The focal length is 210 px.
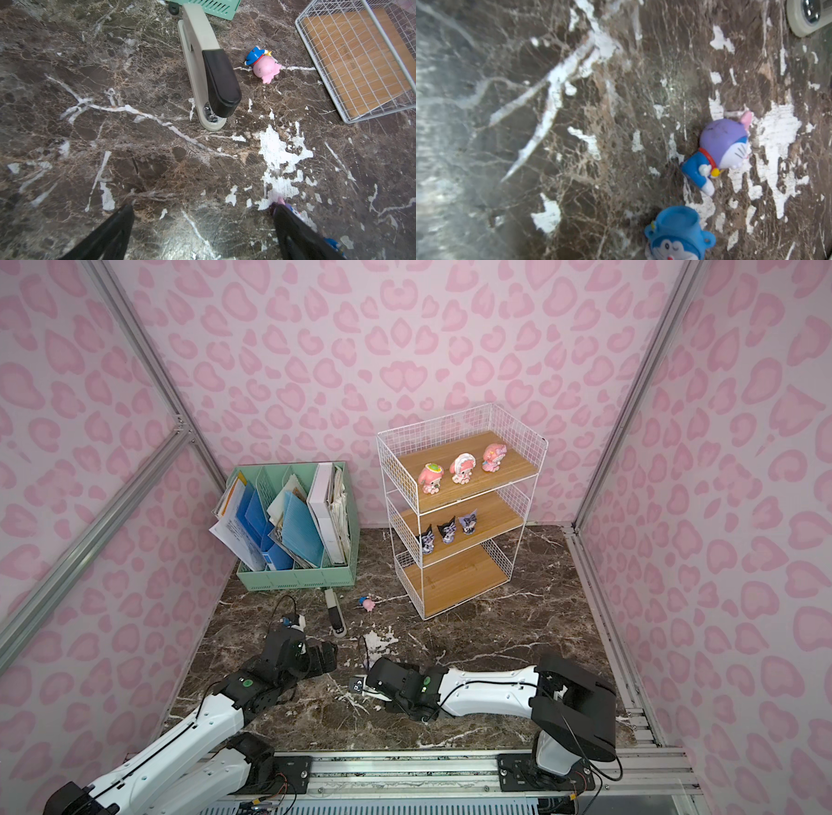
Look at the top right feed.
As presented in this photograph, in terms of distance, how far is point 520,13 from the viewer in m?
0.106

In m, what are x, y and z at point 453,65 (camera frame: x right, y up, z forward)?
(-0.064, 0.022, 0.098)

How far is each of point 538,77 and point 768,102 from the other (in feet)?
0.529

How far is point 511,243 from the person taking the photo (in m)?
0.099

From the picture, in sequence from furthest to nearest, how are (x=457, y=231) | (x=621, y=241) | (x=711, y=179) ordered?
(x=711, y=179), (x=621, y=241), (x=457, y=231)

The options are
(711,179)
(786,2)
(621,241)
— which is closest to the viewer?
(621,241)

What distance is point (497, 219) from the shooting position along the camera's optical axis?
0.322ft

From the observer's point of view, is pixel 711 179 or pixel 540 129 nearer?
pixel 540 129

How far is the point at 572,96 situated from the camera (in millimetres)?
110

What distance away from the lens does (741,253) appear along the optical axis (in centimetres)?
14.2

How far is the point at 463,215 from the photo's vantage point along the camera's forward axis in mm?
95

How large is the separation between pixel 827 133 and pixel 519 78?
0.262 m

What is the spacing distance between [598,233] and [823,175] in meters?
0.225

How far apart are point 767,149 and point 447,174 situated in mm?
193

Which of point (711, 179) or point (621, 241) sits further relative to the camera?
point (711, 179)

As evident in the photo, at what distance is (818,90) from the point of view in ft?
0.591

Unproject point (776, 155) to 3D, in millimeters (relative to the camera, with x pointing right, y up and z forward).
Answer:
(127, -20, 158)

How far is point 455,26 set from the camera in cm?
9.9

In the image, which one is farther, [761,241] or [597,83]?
[761,241]

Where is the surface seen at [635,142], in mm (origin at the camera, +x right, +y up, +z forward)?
(7, -7, 119)

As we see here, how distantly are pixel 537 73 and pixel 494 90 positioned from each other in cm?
1.8

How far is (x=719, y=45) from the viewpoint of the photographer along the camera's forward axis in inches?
5.57

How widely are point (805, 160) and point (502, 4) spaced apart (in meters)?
0.240
